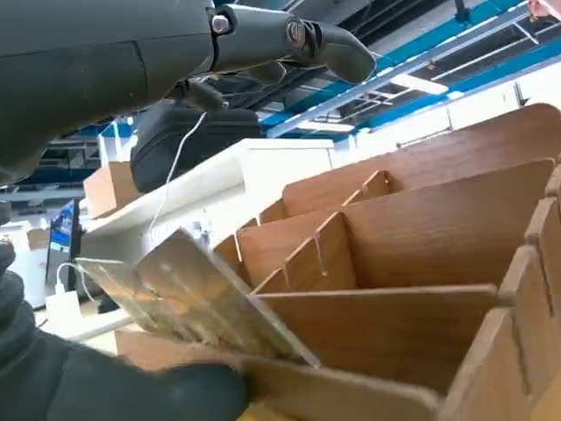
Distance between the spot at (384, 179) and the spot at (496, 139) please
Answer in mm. approx. 64 mm
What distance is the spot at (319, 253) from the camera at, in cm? approx. 18.7 cm
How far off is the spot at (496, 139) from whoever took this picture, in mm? approx. 177 mm
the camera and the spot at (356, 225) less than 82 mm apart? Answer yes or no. no
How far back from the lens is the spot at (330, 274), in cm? approx. 19.0 cm
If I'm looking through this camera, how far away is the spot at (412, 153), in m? approx. 0.211 m
